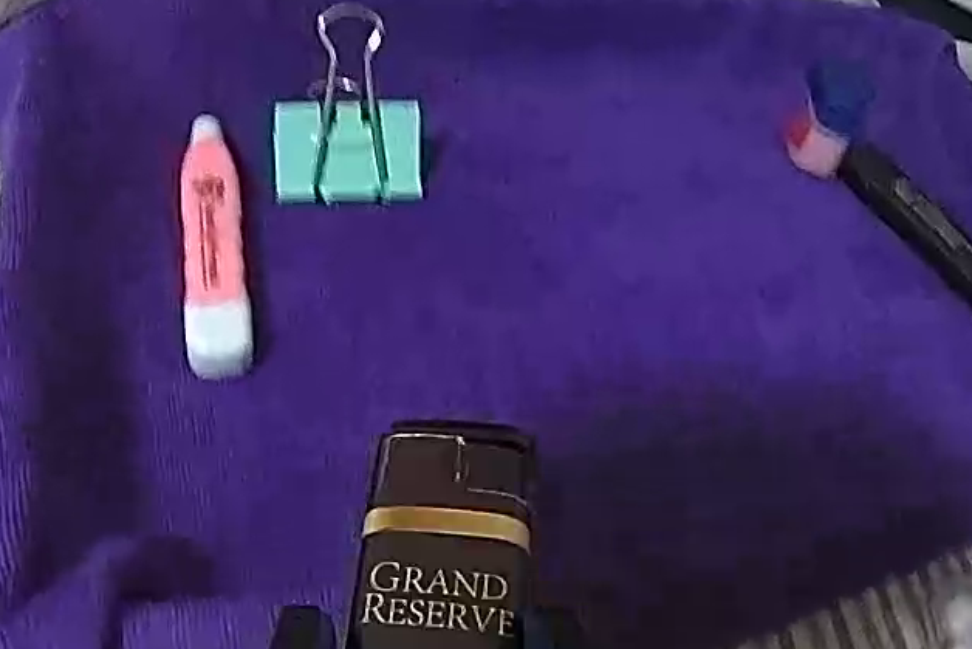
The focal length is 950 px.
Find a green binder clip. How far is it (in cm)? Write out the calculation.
Location: (349, 144)
Edges: (277, 103), (417, 103)
Size in pixels = 417 - 277 = 140 px
Actual size: about 3.9 cm
Distance from the camera = focal length * actual size / size in pixels = 950 * 3.9 / 140 = 26.5 cm
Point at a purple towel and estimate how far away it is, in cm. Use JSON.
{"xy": [770, 417], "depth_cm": 24.2}
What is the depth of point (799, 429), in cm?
24.1
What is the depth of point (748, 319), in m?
0.261
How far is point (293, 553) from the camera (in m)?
0.202
